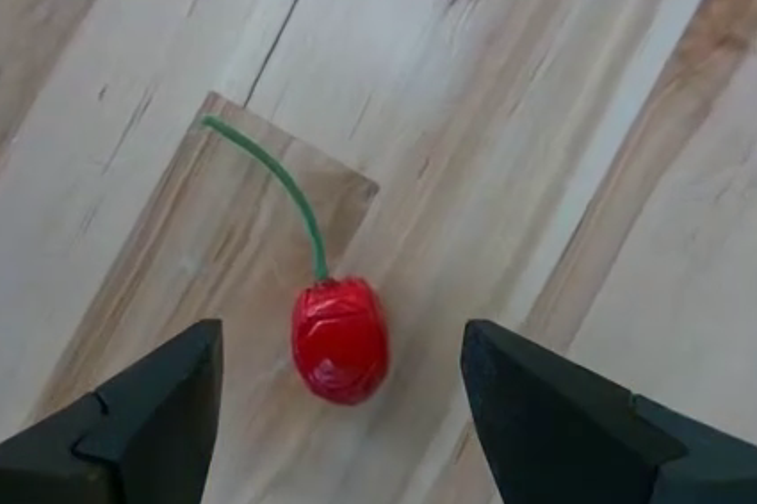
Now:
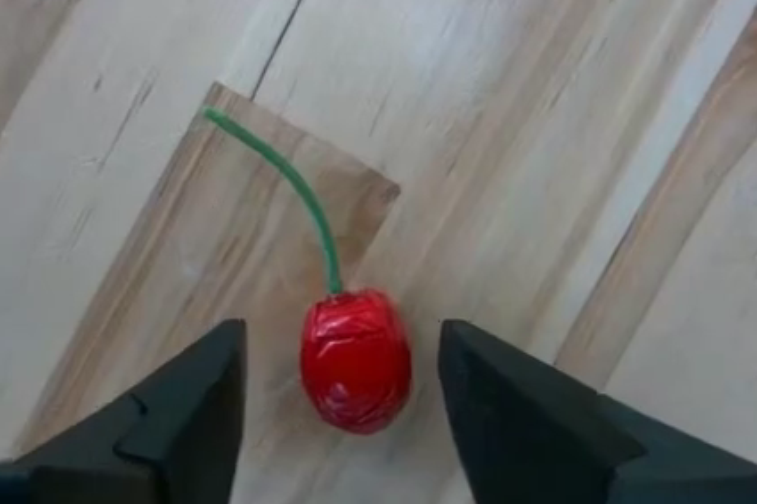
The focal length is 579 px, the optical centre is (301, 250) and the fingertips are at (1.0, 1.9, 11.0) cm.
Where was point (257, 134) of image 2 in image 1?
[250, 137]
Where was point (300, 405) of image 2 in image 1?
[290, 381]
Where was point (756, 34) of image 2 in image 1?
[685, 52]
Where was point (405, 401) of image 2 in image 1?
[385, 374]
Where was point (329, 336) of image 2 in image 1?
[318, 316]
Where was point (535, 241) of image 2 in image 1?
[498, 233]
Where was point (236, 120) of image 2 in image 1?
[230, 125]
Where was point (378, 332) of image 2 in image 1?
[361, 312]
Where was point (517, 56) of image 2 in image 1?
[480, 69]
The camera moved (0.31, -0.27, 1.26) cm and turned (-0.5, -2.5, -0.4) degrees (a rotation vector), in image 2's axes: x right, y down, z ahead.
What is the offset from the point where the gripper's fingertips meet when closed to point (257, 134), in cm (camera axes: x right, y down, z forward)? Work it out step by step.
Same point in image 1: (250, 137)
Lens distortion: small
Without the rotation = (250, 137) rotated by (0.5, 2.5, 0.4) degrees = (276, 132)
Disparity in x = 276 - 257 = 19 px
Pixels from centre = 276 - 301 = -25 px
Depth = (focal length * move right - pixels from centre * move ahead) / disparity = (579 * 0.31 - (-25) * 1.26) / 19 = (179.49 - (-31.5)) / 19 = 210.99 / 19 = 11.1 cm
Right of the camera = (x - centre x) * depth / focal length = (257 - 301) * 11.1 / 579 = -0.8 cm
Down from the camera = (y - centre y) * depth / focal length = (134 - 250) * 11.1 / 579 = -2.2 cm
Offset = (right, down, depth) - fingertips = (-0.8, -2.2, 11.1) - (1.0, 1.9, 11.0) = (-1.8, -4.1, 0.1) cm
Would closing now pinch that exact spot? no
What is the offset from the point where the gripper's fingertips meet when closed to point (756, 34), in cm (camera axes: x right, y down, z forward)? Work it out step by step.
Same point in image 1: (685, 52)
Lens distortion: small
Without the rotation = (685, 52) rotated by (0.5, 2.5, 0.4) degrees = (725, 43)
Disparity in x = 725 - 756 = -31 px
Pixels from centre = 725 - 301 = 424 px
Depth = (focal length * move right - pixels from centre * move ahead) / disparity = (579 * 0.31 - 424 * 1.26) / (-31) = (179.49 - 534.24) / (-31) = -354.75 / (-31) = 11.4 cm
Right of the camera ~ 9.1 cm
Down from the camera ~ -4.3 cm
Offset = (right, down, depth) - fingertips = (9.1, -4.3, 11.4) - (1.0, 1.9, 11.0) = (8.1, -6.2, 0.4) cm
Would closing now pinch that exact spot? no
